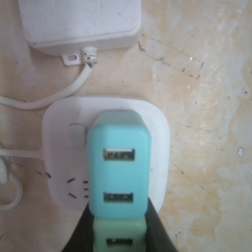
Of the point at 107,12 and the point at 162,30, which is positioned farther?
the point at 162,30

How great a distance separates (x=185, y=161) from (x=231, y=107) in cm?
5.8

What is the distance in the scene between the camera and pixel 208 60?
115mm

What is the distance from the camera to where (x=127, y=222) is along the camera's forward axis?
66mm

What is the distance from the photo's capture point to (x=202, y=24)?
0.110 metres

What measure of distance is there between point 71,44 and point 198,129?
0.395 feet

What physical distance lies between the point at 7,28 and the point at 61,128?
9.8 centimetres

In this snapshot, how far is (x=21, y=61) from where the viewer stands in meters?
0.123

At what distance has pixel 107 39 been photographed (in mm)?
90

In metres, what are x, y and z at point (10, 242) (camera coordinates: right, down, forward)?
(-0.149, 0.141, 0.177)

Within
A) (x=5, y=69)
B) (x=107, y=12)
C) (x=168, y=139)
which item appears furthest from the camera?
(x=5, y=69)

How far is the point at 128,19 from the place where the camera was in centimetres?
8.5

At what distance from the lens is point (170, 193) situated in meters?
0.146

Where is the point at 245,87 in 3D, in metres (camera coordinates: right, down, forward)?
(0.096, -0.029, 0.119)

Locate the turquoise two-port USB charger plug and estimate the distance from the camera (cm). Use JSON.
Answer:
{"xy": [119, 166], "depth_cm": 6.0}

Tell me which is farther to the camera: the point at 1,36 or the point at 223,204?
the point at 223,204

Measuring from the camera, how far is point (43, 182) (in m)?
0.152

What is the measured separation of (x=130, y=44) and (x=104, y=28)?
0.027 metres
